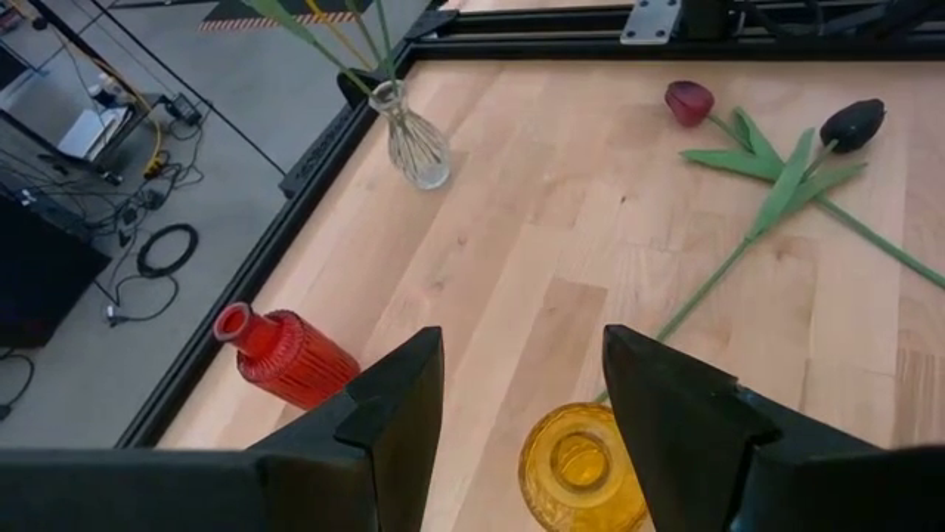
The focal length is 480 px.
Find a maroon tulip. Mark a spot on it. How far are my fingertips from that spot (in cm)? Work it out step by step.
Where the fingertips would meet: pixel (521, 354), depth: about 11.0 cm
Maroon tulip: pixel (690, 102), depth: about 43.4 cm
Ahead = object depth - fingertip depth = 43.4 - 11.0 = 32.4 cm
Right of the fingertips: about 18.5 cm
Down from the fingertips: about -17.2 cm
Straight-line distance = sqrt(ahead^2 + right^2 + down^2) = sqrt(32.4^2 + 18.5^2 + (-17.2)^2) = 41.1 cm
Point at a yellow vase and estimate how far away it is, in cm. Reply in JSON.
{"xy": [581, 469], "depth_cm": 23.3}
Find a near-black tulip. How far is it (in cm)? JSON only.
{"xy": [854, 121], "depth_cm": 36.7}
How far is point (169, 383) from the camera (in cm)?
45.4
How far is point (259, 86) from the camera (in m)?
2.616
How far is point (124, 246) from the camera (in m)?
2.172
